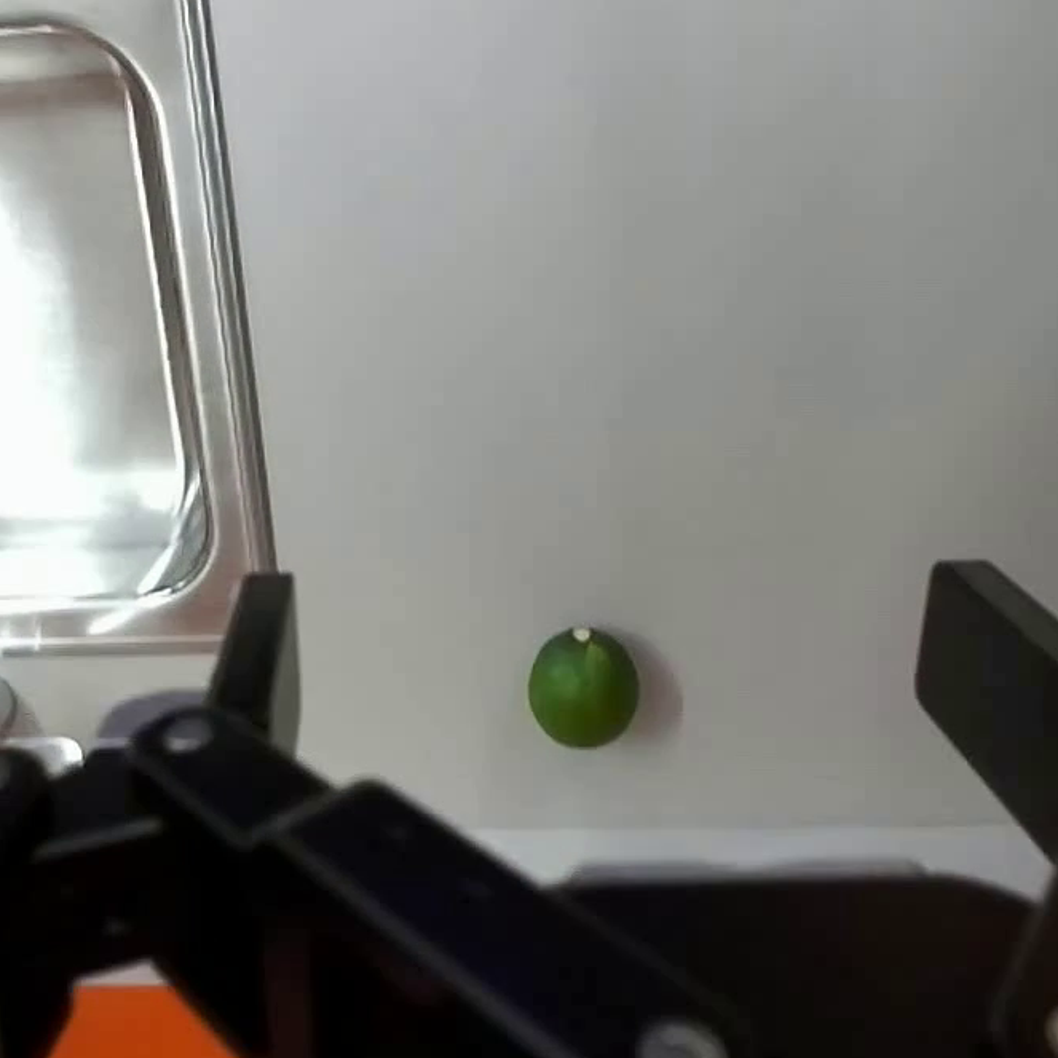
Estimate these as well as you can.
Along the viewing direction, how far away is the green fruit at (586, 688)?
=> ~611 millimetres.
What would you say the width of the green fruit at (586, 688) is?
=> ~61 millimetres.
